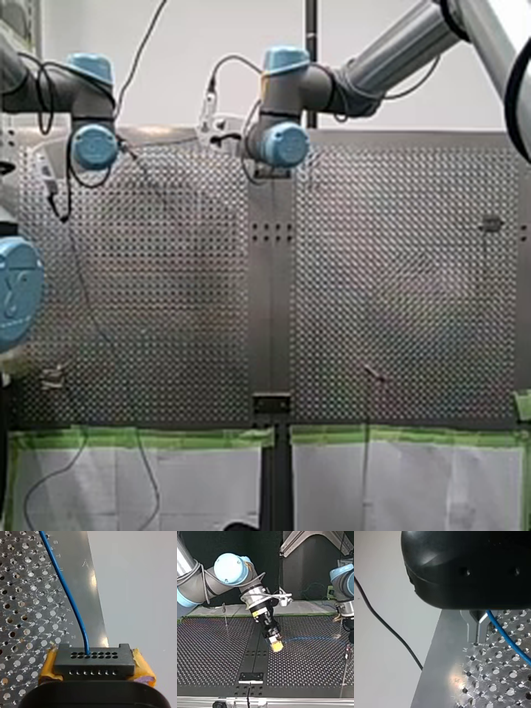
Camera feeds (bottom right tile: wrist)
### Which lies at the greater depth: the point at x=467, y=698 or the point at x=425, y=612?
point at x=425, y=612

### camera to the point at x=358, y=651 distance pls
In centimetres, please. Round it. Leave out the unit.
101

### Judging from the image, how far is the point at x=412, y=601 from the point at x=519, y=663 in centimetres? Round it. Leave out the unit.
79

